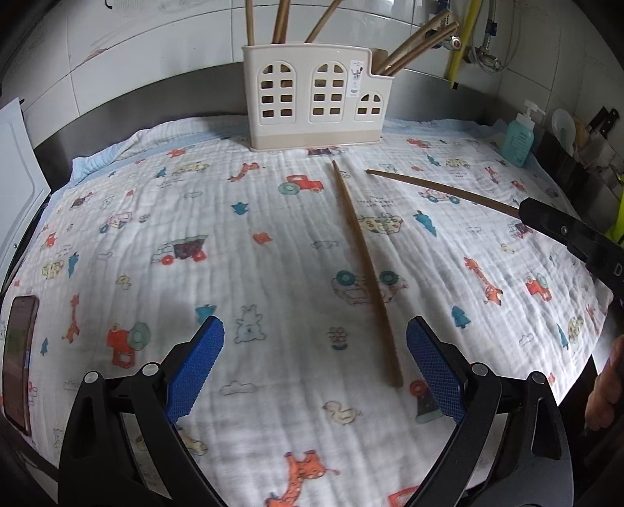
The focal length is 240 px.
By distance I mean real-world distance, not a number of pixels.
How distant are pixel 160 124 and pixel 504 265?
532 millimetres

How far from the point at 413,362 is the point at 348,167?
0.706ft

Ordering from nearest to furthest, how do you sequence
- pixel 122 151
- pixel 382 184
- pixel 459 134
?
pixel 382 184 < pixel 122 151 < pixel 459 134

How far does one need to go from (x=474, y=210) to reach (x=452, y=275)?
0.390ft

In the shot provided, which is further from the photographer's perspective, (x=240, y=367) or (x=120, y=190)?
(x=120, y=190)

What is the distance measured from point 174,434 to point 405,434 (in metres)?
0.12

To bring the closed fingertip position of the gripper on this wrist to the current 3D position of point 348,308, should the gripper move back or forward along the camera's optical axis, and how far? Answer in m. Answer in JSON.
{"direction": "forward", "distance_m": 0.025}

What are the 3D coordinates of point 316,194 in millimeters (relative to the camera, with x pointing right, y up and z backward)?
(1, 57, -232)

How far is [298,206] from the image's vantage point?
0.720ft

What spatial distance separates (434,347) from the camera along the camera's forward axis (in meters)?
0.08

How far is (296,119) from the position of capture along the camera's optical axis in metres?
0.27

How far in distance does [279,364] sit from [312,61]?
289 millimetres

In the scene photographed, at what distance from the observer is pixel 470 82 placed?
37.9 cm

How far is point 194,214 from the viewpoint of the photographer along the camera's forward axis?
20.8cm

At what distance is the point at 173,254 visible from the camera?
0.18 metres

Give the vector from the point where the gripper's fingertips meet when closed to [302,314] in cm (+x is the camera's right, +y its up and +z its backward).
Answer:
(-0.8, -0.6, -2.2)

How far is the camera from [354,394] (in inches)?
4.71

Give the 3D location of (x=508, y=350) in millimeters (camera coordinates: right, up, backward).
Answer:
(152, -77, -131)

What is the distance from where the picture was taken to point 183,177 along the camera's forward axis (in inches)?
9.81

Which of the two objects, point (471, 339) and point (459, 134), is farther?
point (459, 134)

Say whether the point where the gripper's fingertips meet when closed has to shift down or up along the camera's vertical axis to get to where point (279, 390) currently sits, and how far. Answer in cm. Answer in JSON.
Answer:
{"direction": "down", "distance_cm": 4.4}

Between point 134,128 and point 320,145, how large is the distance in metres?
0.34

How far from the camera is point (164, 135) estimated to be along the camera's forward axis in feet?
0.99

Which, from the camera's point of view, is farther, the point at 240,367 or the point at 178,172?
the point at 178,172

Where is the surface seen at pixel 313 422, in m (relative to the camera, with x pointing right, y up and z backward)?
(-0.001, -0.094, -0.109)

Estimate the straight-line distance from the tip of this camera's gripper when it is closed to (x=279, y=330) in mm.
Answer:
30

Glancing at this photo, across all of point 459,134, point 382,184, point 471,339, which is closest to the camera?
point 471,339
